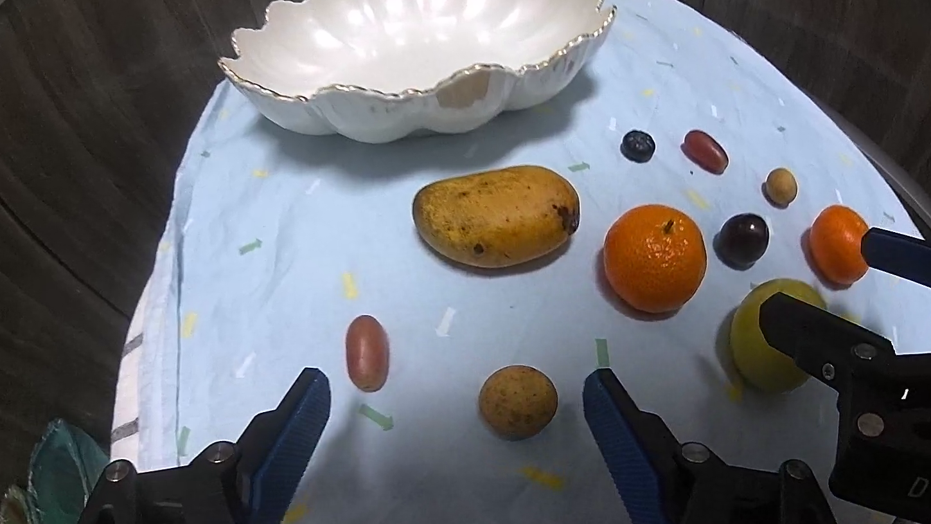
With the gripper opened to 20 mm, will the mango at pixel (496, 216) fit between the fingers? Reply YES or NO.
NO
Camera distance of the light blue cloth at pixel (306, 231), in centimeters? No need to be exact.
20 cm.
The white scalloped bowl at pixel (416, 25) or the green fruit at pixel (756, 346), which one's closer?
It looks like the green fruit is nearer.
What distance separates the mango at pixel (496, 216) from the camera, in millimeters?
Roughly 159 mm from the viewpoint.
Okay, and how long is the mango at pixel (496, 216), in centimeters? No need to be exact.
7 cm end to end.
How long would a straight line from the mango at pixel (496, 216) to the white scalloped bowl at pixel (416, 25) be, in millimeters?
Somewhere around 270 mm.
